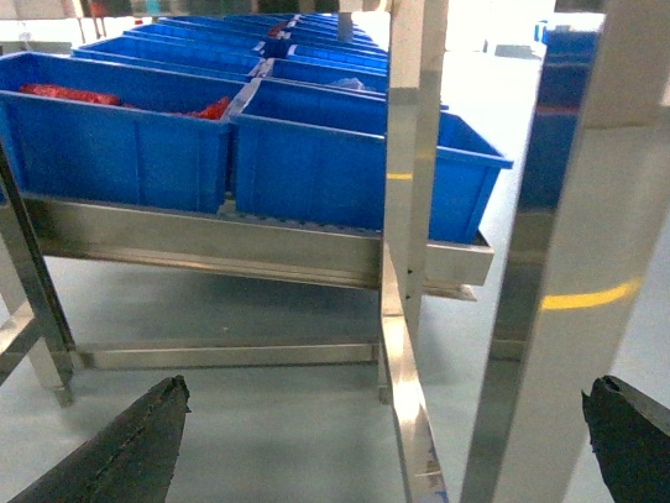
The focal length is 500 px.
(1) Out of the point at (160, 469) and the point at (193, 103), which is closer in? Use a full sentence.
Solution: Between the point at (193, 103) and the point at (160, 469), the nearer to the camera turns out to be the point at (160, 469).
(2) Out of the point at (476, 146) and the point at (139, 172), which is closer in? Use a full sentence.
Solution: Between the point at (139, 172) and the point at (476, 146), the nearer to the camera turns out to be the point at (139, 172).
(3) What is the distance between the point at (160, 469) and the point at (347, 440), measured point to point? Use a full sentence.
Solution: The actual distance between the point at (160, 469) and the point at (347, 440) is close to 763 millimeters.
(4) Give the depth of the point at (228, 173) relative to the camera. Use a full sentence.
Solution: The estimated depth of the point at (228, 173) from the camera is 879 millimeters.
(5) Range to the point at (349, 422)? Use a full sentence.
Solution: The z-distance from the camera to the point at (349, 422) is 831 millimeters.
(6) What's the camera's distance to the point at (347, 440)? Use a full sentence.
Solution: From the lens, the point at (347, 440) is about 796 millimeters away.
